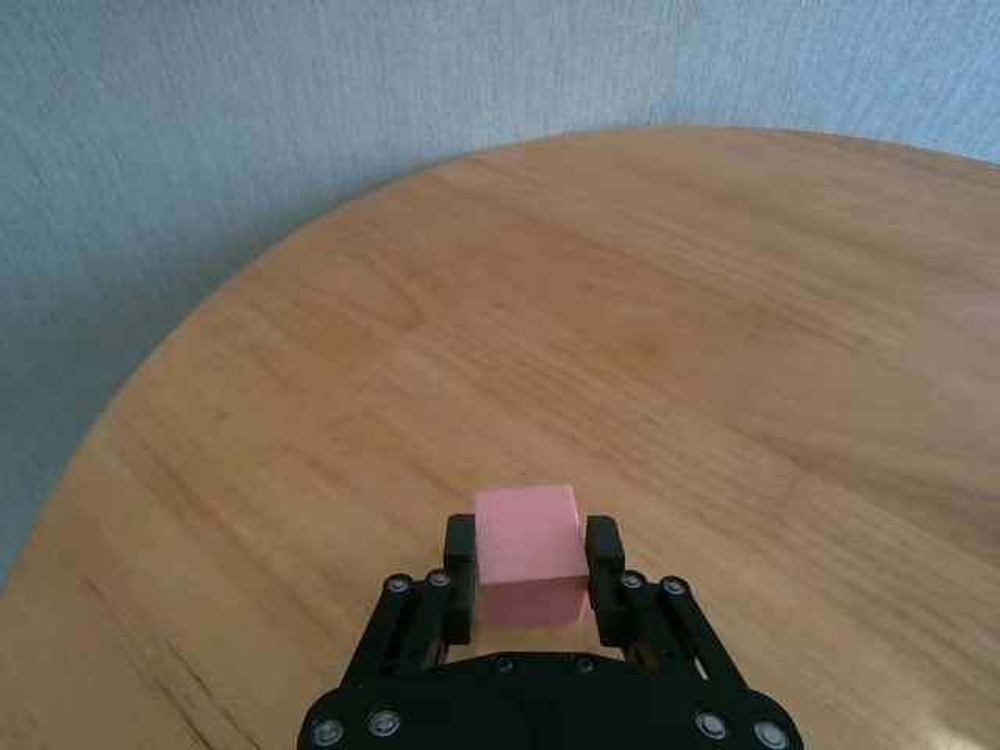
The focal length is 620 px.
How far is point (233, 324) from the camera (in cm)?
28.7
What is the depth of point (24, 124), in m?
0.306
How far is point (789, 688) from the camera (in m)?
0.172
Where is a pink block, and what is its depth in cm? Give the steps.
Location: (528, 542)
Opposite edges: (529, 488), (535, 625)
Size in pixels = sqrt((535 - 529)**2 + (625 - 488)**2) = 137 px
Real size ~ 4.2 cm
Depth = focal length * real size / size in pixels = 620 * 4.2 / 137 = 19.0 cm
